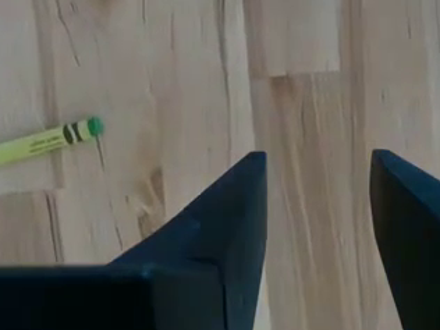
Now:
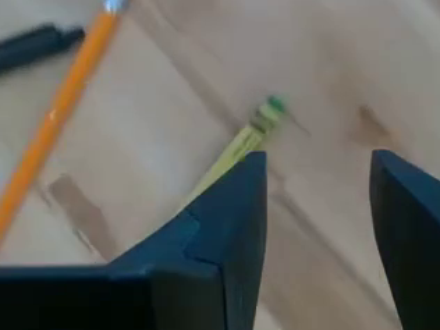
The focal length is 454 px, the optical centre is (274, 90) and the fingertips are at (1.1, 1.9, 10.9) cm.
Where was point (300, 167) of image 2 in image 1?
[79, 185]
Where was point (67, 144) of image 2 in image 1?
out of view
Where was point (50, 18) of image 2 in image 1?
out of view
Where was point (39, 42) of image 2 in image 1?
out of view
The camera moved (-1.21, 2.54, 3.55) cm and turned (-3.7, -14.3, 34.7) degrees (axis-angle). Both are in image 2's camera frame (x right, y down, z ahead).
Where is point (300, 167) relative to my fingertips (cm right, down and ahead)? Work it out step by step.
Same point in image 1: (79, 185)
Lens distortion: small
Without the rotation = (79, 185) rotated by (3.7, 14.3, -34.7) degrees = (271, 207)
Shift in y = 207 - 167 = 40 px
Pixels from centre = 207 - 90 = 117 px
Depth = (focal length * move down - pixels from centre * move ahead) / shift = (454 * 2.54 - 117 * 3.55) / 40 = (1153.16 - 415.35) / 40 = 737.81 / 40 = 18.4 cm
Right of the camera = (x - centre x) * depth / focal length = (300 - 274) * 18.4 / 454 = 1.1 cm
Down from the camera = (y - centre y) * depth / focal length = (167 - 90) * 18.4 / 454 = 3.1 cm
From the fingertips = (right, down, depth) - fingertips = (1.1, 3.1, 18.4) - (1.1, 1.9, 10.9) = (0.0, 1.2, 7.5) cm
Between the fingers? no
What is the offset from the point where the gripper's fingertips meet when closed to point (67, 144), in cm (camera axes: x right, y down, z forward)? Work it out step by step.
Same point in image 1: out of view, so can't triangulate
Estimated depth: about 19.6 cm
Right of the camera = (x - centre x) * depth / focal length = (67 - 274) * 19.6 / 454 = -8.9 cm
Down from the camera = (y - centre y) * depth / focal length = (144 - 90) * 19.6 / 454 = 2.3 cm
From the fingertips = (right, down, depth) - fingertips = (-8.9, 2.3, 19.6) - (1.1, 1.9, 10.9) = (-10.0, 0.4, 8.7) cm
Between the fingers? no
